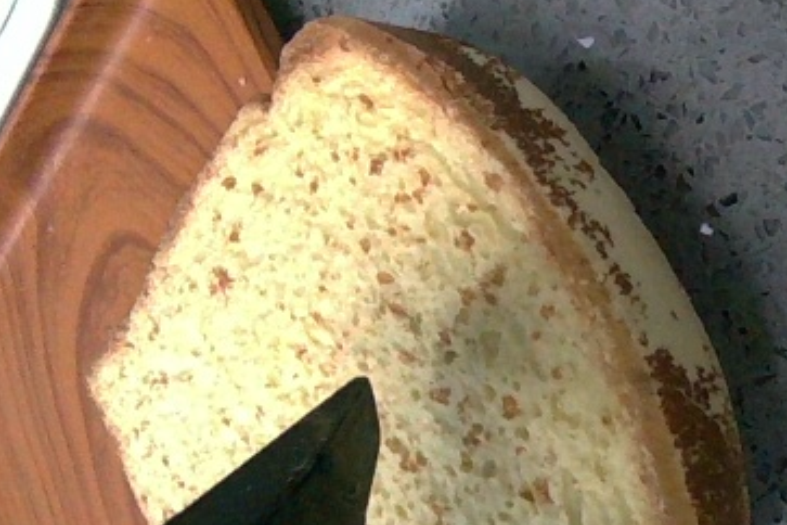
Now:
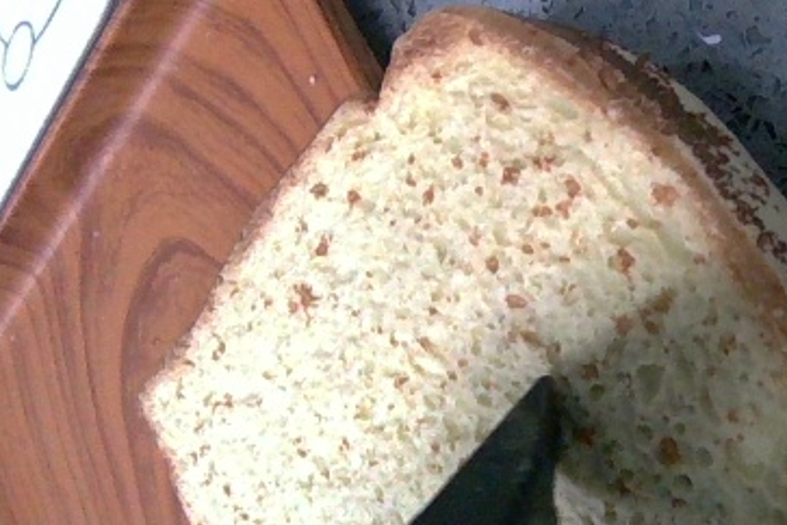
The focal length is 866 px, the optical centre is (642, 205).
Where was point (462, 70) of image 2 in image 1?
[336, 74]
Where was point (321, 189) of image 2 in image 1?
[231, 182]
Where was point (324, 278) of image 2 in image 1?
[236, 262]
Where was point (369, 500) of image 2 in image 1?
hidden
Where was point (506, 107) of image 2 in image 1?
[371, 106]
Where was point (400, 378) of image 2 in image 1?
[300, 349]
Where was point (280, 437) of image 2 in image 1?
[208, 408]
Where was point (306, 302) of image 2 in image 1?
[224, 284]
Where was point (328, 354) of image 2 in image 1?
[243, 330]
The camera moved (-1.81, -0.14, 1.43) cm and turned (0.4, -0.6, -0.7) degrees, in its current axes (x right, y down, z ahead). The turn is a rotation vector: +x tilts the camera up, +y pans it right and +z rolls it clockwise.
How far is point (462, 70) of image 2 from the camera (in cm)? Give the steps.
Match in image 1: (336, 74)
Lens distortion: small
Corrected for the turn = (336, 74) rotated by (-0.4, 0.6, 0.7) degrees = (348, 77)
Disparity in x = 348 − 462 = -114 px
Pixels from centre = 348 − 642 = -294 px
Depth = (focal length × move right − pixels from centre × move ahead) ÷ disparity = (866 × (-1.81) − (-294) × 1.43) ÷ (-114) = (-1567.46 − (-420.42)) ÷ (-114) = -1147.04 ÷ (-114) = 10.1 cm
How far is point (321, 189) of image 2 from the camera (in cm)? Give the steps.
Match in image 1: (231, 182)
Lens distortion: small
Corrected for the turn = (231, 182) rotated by (-0.4, 0.6, 0.7) degrees = (242, 183)
Disparity in x = 242 − 321 = -79 px
Pixels from centre = 242 − 642 = -400 px
Depth = (focal length × move right − pixels from centre × move ahead) ÷ disparity = (866 × (-1.81) − (-400) × 1.43) ÷ (-79) = (-1567.46 − (-572)) ÷ (-79) = -995.46 ÷ (-79) = 12.6 cm
